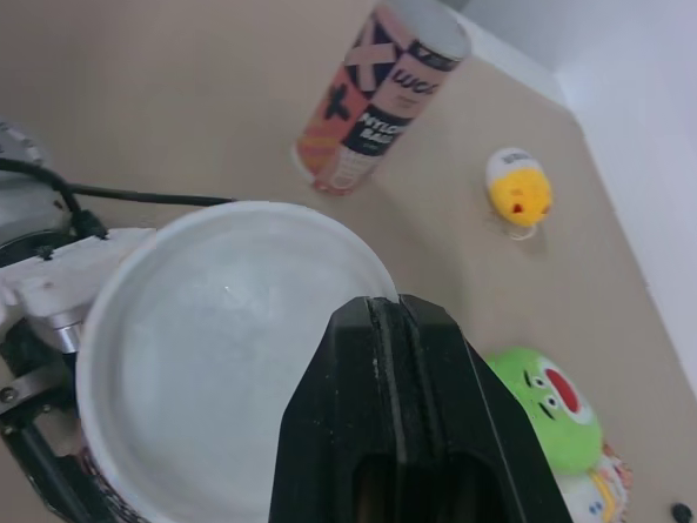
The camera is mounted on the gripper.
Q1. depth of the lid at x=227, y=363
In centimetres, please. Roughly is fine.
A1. About 11 cm

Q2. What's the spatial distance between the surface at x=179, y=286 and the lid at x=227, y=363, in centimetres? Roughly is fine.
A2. About 2 cm

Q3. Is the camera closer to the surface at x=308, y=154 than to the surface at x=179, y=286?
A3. No

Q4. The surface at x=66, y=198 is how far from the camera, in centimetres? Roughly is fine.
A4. About 23 cm

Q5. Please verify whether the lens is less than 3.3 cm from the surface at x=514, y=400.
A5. No

